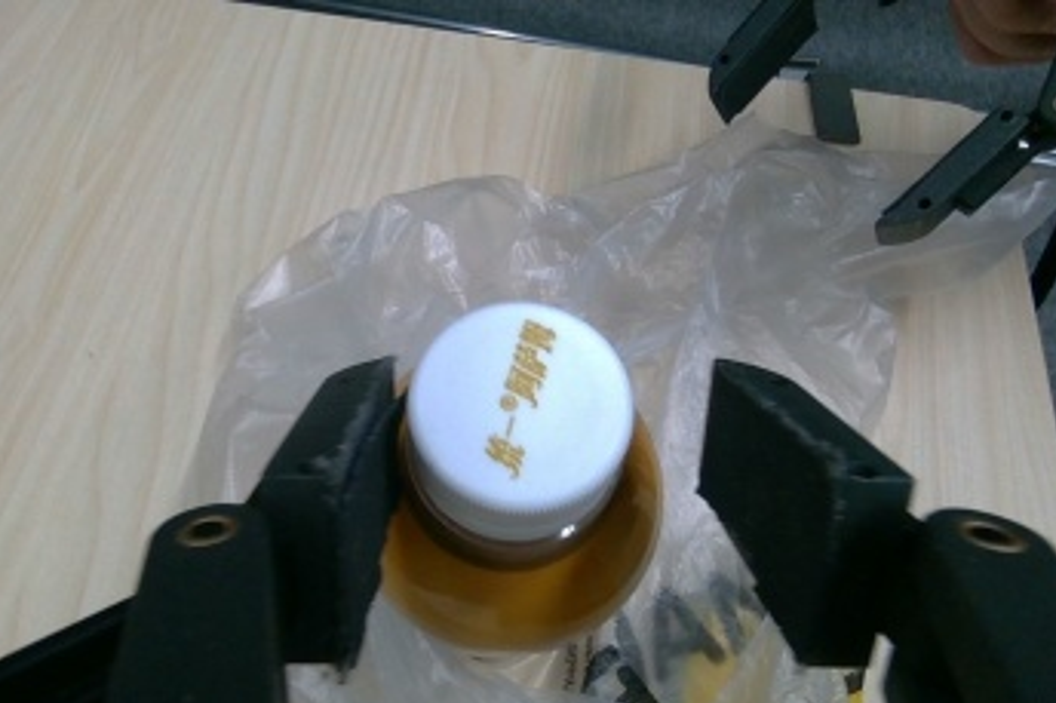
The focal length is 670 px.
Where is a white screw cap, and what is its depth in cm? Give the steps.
Position in the image: (520, 391)
Edges: (409, 423), (630, 423)
Size in pixels = 630 - 409 = 221 px
Real size ≈ 2.4 cm
Depth = focal length × real size / size in pixels = 670 × 2.4 / 221 = 7.3 cm
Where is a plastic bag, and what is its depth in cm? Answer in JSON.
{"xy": [713, 256], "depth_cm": 23.6}
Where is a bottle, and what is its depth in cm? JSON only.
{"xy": [529, 517], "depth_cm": 7.0}
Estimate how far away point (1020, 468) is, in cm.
25.7
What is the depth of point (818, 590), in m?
0.072
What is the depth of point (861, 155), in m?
0.315
